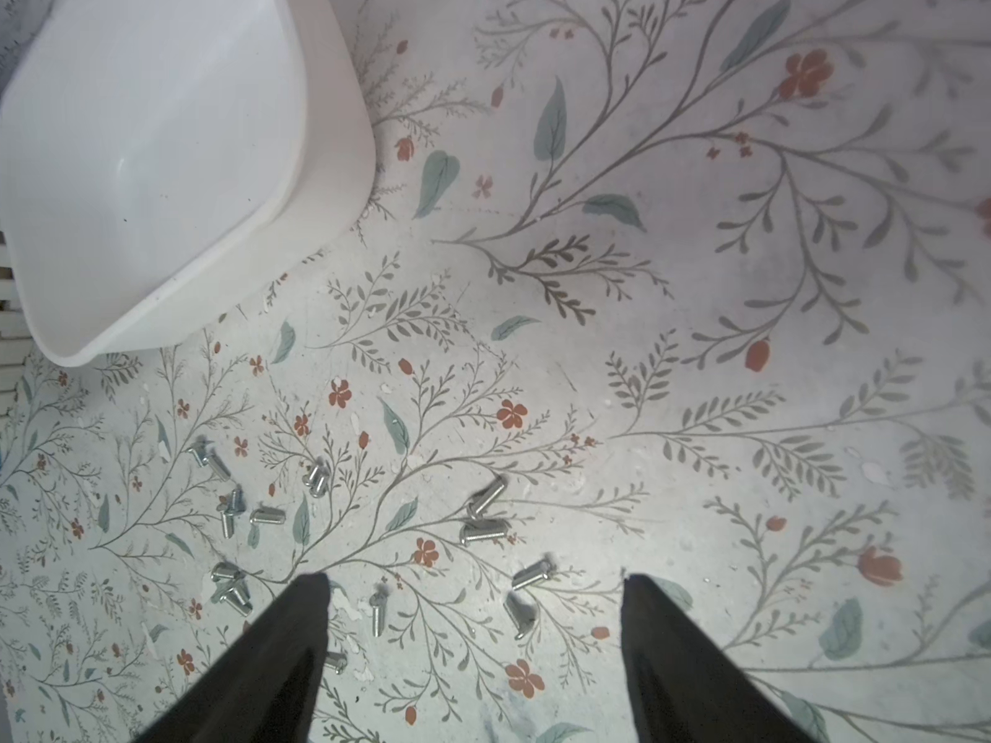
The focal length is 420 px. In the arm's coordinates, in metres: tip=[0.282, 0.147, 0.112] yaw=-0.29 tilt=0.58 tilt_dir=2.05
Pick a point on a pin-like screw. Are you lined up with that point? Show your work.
Pin-like screw: pixel (482, 501)
Where the gripper would land: (570, 468)
Gap right in the picture ≈ -0.042 m
Gap up in the picture ≈ -0.020 m
Picture right, in the arm's axes = (cos(yaw), sin(yaw)) = (cos(-0.29), sin(-0.29)) = (0.958, -0.286)
Picture up, in the arm's axes = (-sin(yaw), cos(yaw)) = (0.286, 0.958)
Move = gap right × picture right + gap up × picture up = -0.042 × (0.958, -0.286) + (-0.020) × (0.286, 0.958) = (-0.046, -0.007) m
Target = tip + move = (0.282, 0.147) + (-0.046, -0.007) = (0.236, 0.140) m
Distance to move = √((-0.046)² + (-0.007)²) = 0.047 m
Lined up (within 0.02 m)? 0.047 ≥ 0.02, so no
